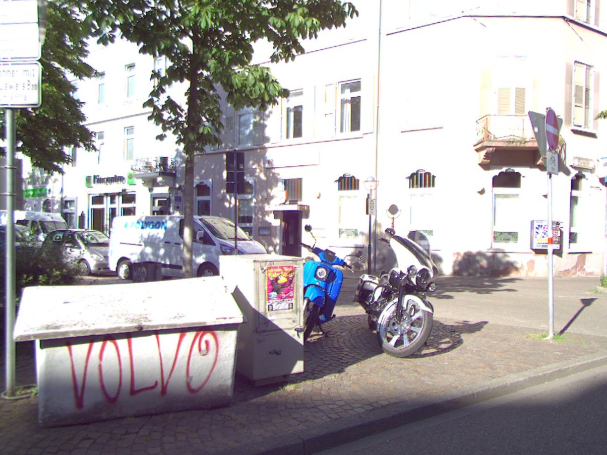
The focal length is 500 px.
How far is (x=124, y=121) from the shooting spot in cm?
2994

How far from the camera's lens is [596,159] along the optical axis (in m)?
20.9

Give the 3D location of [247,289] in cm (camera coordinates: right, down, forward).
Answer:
(-49, 52, 424)

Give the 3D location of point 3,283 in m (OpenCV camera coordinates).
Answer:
(-3.40, 0.61, 5.43)

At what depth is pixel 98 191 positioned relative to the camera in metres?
31.5

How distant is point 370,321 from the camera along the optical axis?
7.40m

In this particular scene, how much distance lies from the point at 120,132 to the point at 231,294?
2854cm

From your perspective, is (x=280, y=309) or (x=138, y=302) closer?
(x=138, y=302)

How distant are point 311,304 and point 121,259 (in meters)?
10.2

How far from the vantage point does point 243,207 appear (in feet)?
83.0

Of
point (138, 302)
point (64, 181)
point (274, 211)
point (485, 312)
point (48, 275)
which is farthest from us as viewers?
point (64, 181)

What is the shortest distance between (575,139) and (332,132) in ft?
31.6

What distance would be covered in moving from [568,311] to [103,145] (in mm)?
28362

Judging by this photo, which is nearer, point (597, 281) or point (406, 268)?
point (406, 268)

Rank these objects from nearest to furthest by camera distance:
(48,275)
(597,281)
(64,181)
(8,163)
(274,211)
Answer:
(48,275) < (597,281) < (274,211) < (64,181) < (8,163)

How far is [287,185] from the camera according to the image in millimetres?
24922

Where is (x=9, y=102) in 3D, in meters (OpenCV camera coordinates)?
(-2.32, -0.95, 3.80)

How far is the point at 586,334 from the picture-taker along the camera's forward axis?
7.54 meters

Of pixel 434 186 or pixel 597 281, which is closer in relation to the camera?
pixel 597 281

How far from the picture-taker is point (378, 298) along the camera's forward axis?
6.91m

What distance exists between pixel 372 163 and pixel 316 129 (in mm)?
3286

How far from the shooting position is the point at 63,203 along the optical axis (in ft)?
110

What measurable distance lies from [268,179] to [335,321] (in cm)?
1705
